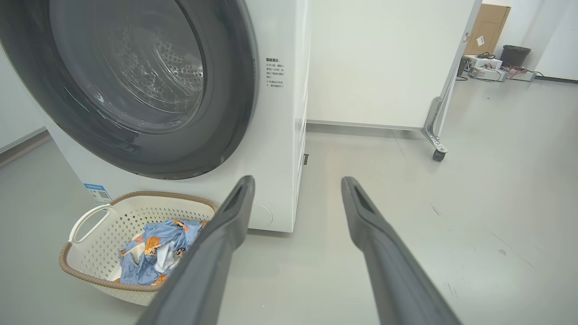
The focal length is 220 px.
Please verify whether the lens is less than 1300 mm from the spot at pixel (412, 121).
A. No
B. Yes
B
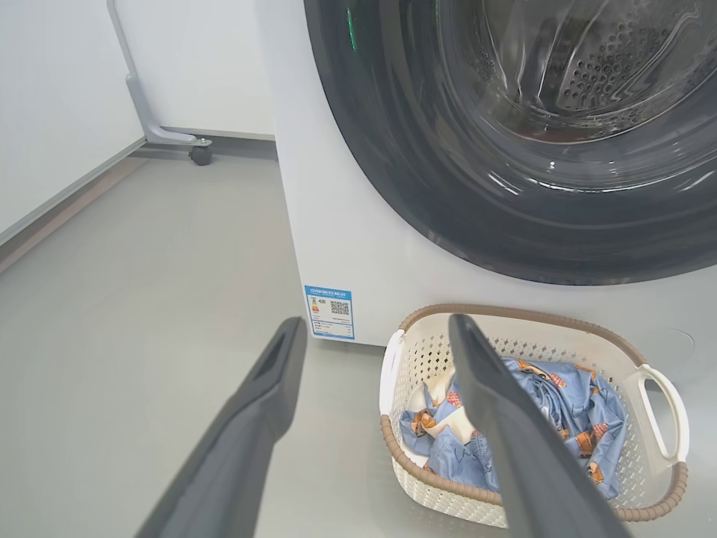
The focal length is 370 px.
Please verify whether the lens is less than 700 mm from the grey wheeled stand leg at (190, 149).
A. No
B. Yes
A
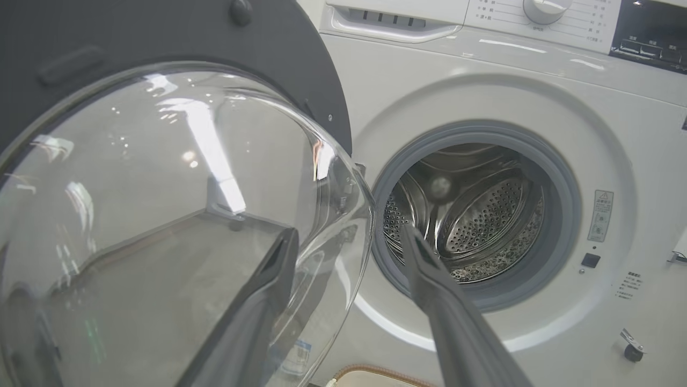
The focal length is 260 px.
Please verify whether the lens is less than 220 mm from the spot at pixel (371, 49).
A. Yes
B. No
B
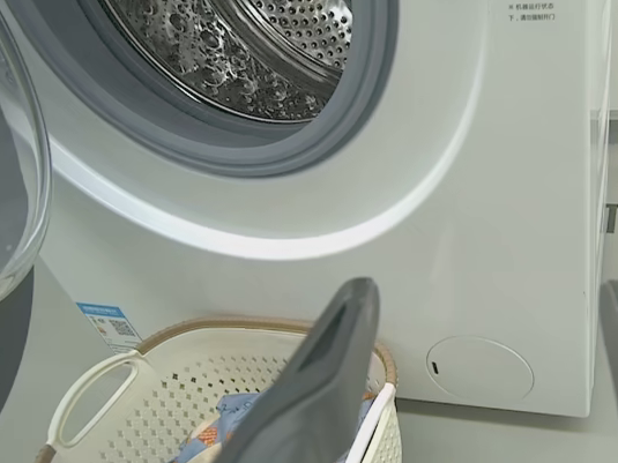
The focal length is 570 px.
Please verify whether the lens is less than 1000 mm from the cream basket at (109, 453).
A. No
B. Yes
B
